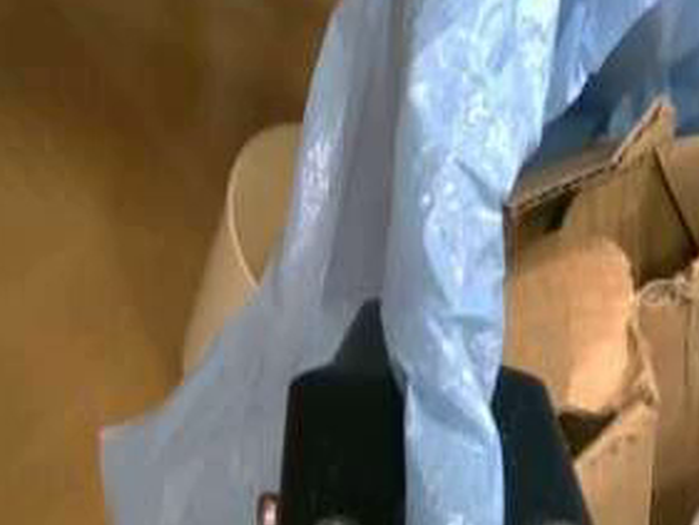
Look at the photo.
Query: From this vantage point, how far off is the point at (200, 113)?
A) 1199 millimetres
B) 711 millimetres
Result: A) 1199 millimetres
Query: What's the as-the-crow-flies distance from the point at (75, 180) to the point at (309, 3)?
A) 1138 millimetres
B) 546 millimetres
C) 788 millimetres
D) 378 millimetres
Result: B) 546 millimetres
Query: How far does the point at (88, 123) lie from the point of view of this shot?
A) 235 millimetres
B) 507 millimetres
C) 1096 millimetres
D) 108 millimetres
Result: C) 1096 millimetres
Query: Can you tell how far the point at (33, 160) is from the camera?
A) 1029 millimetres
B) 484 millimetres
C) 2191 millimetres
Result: A) 1029 millimetres
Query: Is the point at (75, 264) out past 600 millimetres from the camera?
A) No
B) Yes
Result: B) Yes
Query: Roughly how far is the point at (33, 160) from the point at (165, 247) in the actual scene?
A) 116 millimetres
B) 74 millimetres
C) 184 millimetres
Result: C) 184 millimetres
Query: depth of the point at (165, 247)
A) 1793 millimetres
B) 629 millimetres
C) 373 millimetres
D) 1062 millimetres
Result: D) 1062 millimetres
